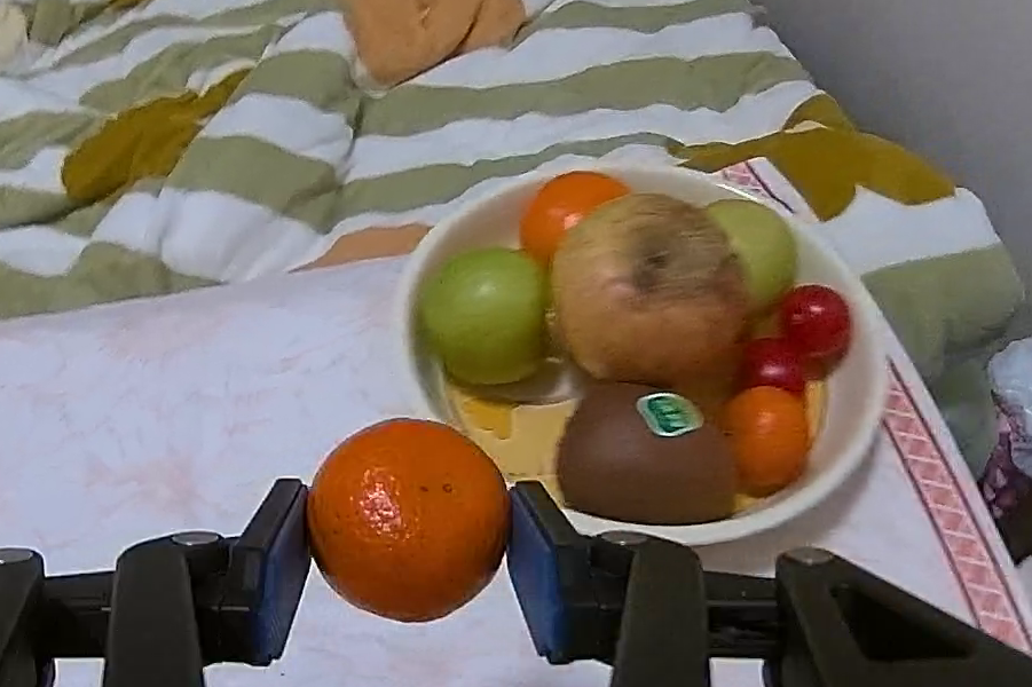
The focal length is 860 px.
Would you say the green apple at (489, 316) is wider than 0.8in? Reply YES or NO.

YES

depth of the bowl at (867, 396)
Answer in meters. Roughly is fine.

approx. 0.29m

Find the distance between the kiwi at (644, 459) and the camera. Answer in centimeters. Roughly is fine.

approx. 27cm

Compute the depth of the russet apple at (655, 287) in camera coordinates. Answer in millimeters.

approx. 280mm

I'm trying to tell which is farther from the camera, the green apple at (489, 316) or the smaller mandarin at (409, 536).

the green apple

